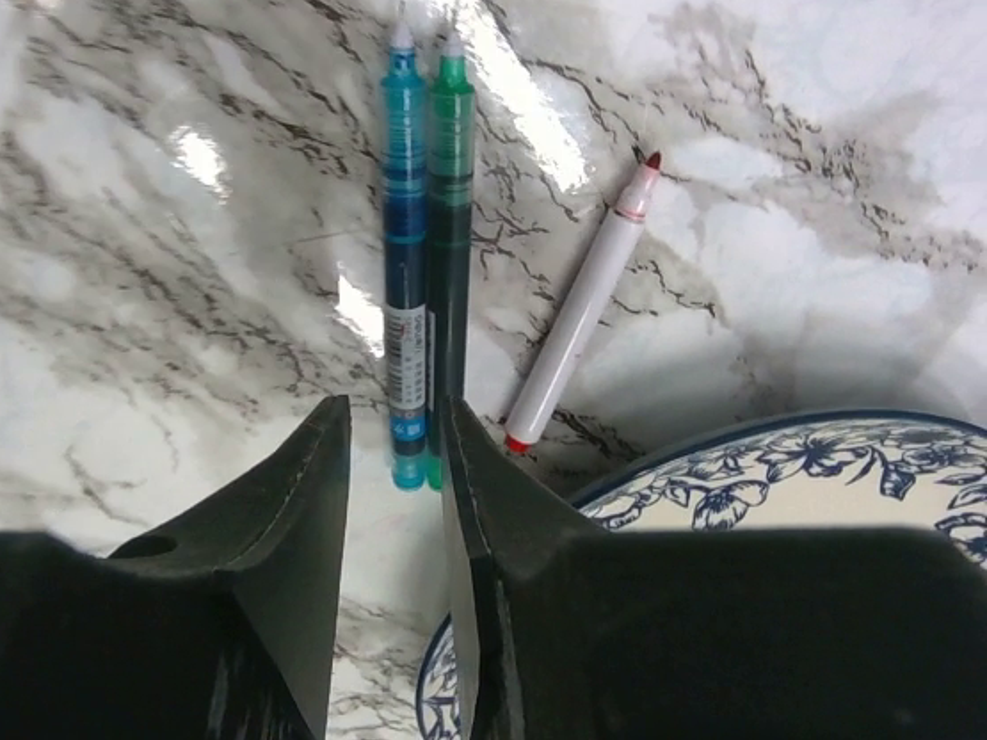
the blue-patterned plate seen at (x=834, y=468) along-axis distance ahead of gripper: 2 cm
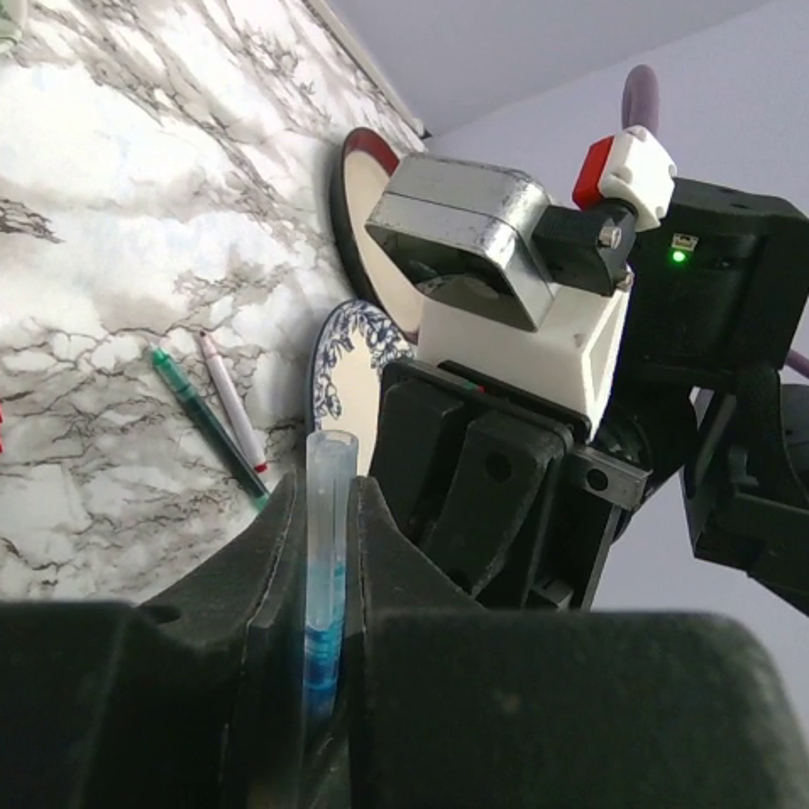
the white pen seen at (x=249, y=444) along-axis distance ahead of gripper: 14 cm
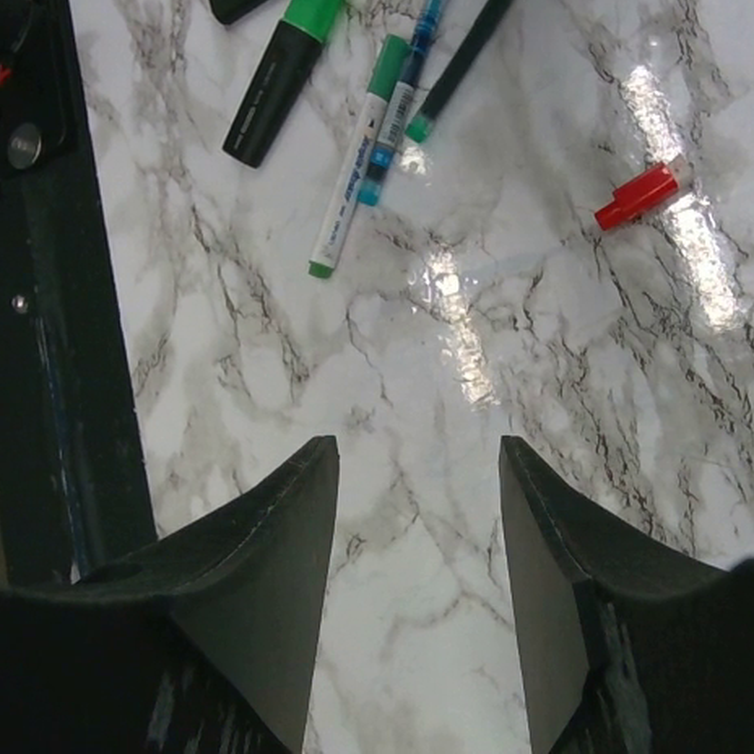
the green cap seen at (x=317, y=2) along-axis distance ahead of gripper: 26 cm
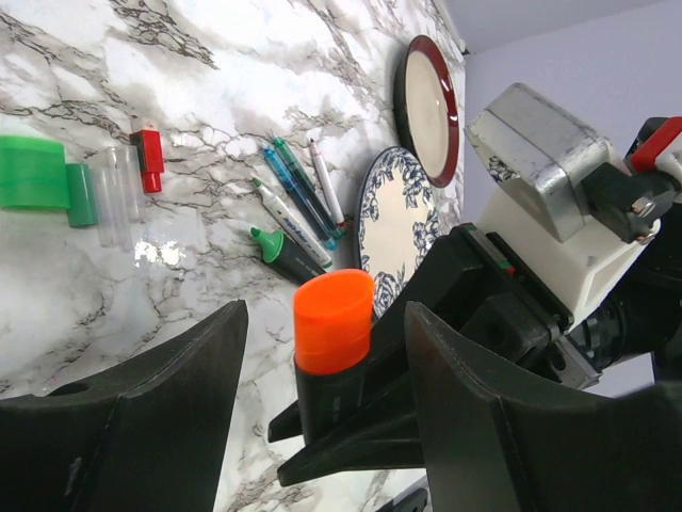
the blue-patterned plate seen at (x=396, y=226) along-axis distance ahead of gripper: 27 cm
